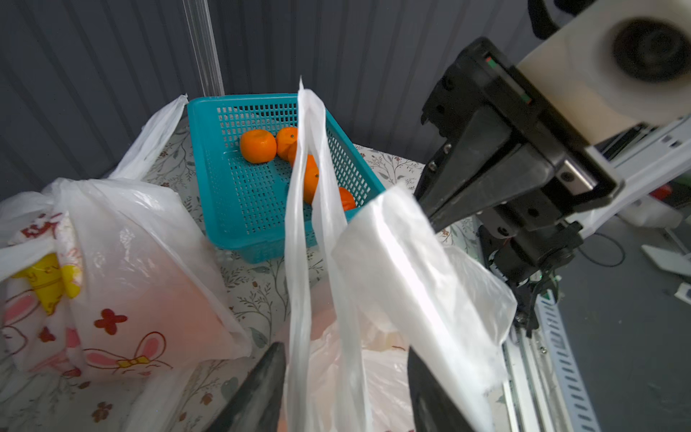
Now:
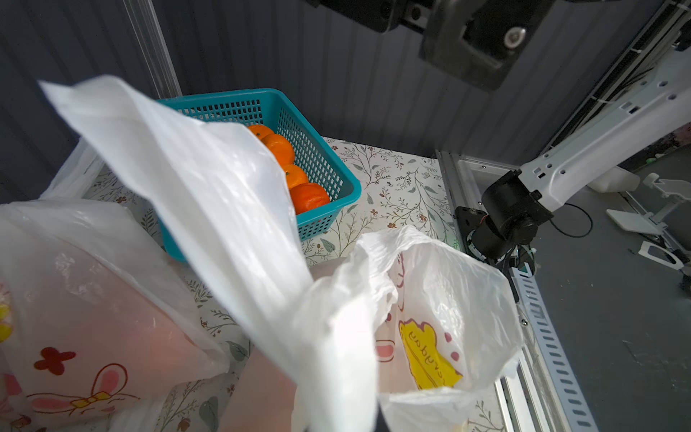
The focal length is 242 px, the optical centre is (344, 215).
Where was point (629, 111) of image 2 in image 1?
[670, 146]
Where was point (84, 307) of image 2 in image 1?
[138, 278]
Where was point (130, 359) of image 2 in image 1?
[169, 330]
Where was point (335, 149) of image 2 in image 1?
[363, 156]
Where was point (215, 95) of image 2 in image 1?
[256, 96]
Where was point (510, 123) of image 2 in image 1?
hidden
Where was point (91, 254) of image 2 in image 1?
[148, 231]
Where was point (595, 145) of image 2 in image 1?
[634, 177]
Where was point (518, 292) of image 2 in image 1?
[539, 319]
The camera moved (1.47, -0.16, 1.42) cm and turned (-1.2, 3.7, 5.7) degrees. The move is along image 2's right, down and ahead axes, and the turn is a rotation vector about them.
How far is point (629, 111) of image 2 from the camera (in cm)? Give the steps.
Same point in image 1: (670, 146)
Lens distortion: small
With the camera's turn undone = (670, 146) rotated by (1.2, -3.7, -5.7) degrees = (624, 117)
Disparity in y = 117 - 111 = 6 px, too small to triangulate
Estimated depth ≈ 28.2 cm
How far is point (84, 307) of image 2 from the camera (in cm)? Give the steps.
Same point in image 1: (138, 278)
Lens distortion: small
With the camera's turn undone = (138, 278) rotated by (1.2, -3.7, -5.7) degrees = (119, 298)
Disparity in x = 119 - 84 = 35 px
Pixels from centre = 119 - 344 = -225 px
Depth = (focal length * move right - pixels from centre * move ahead) / disparity = (242 * 1.47 - (-225) * 1.42) / 35 = (355.74 - (-319.5)) / 35 = 675.24 / 35 = 19.3 cm
